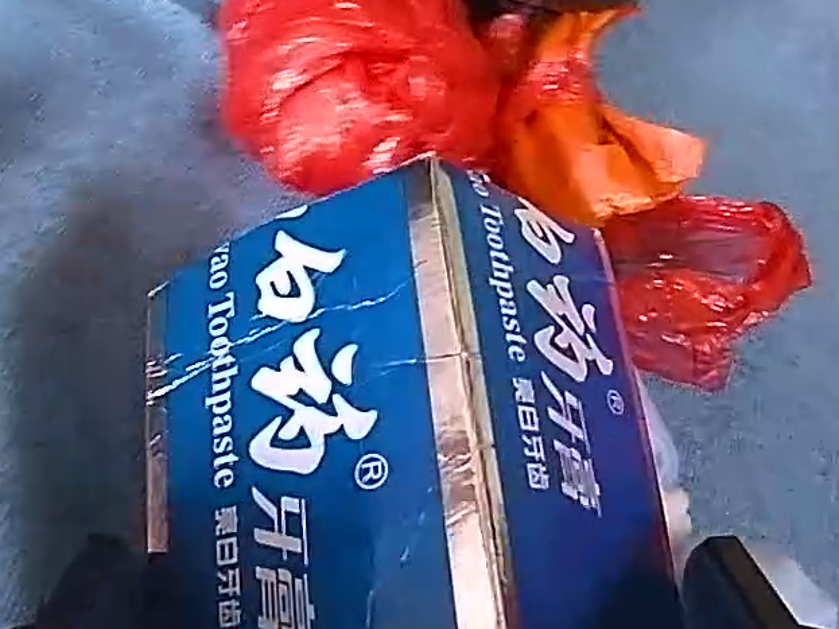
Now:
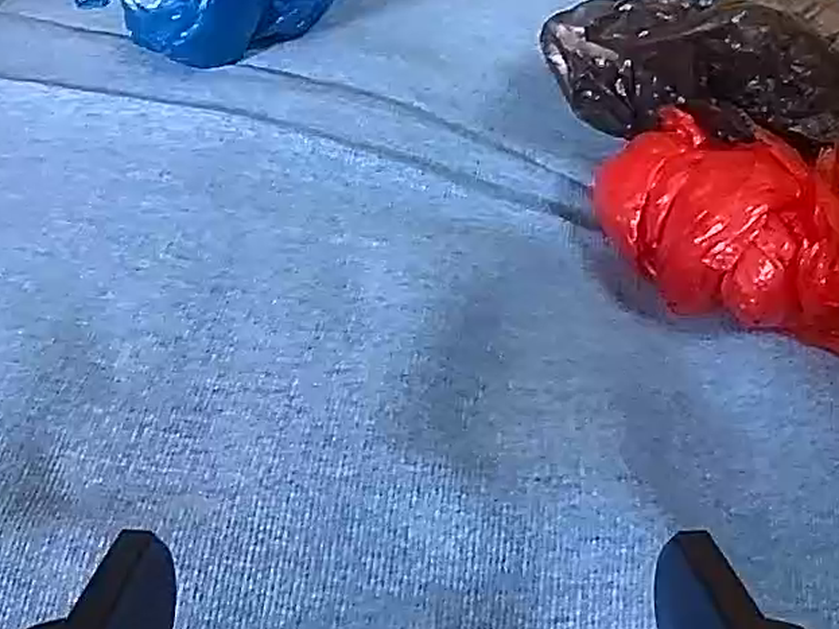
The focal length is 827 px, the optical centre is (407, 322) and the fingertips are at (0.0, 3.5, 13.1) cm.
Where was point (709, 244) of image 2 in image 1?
[267, 73]
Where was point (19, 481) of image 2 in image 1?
out of view
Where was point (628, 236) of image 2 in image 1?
[220, 47]
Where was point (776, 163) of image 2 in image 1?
out of view
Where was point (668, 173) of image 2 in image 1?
out of view
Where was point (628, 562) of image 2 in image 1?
out of view
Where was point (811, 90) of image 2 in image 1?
out of view
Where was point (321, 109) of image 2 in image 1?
out of view
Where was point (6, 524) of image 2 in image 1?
out of view
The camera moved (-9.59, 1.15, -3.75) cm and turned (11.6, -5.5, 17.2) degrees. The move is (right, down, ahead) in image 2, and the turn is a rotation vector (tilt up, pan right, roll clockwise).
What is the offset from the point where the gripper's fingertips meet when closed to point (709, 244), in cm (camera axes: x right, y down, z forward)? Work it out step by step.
Same point in image 1: (267, 73)
Lens distortion: small
Corrected for the turn = (267, 73) rotated by (-11.6, 5.5, -17.2) degrees = (310, 285)
Disparity in x = 310 − 709 = -399 px
Pixels from centre = 310 − 407 = -97 px
Depth = (focal length × move right − pixels from centre × move ahead) ÷ disparity = (827 × (-9.59) − (-97) × (-3.75)) ÷ (-399) = (-7930.93 − 363.75) ÷ (-399) = -8294.68 ÷ (-399) = 20.8 cm
Right of the camera ≈ 8.0 cm
Down from the camera ≈ -2.1 cm
Offset = (right, down, depth) − fingertips = (8.0, -2.1, 20.8) − (0.0, 3.5, 13.1) = (8.0, -5.6, 7.7) cm
Between the fingers? no
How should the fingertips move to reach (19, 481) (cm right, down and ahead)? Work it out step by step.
Same point in image 1: out of view, so can't triangulate
Depth by eye ≈ 16.7 cm
Right of the camera ≈ -8.6 cm
Down from the camera ≈ 3.5 cm
Offset = (right, down, depth) − fingertips = (-8.6, 3.5, 16.7) − (0.0, 3.5, 13.1) = (-8.6, 0.0, 3.6) cm
Between the fingers? no
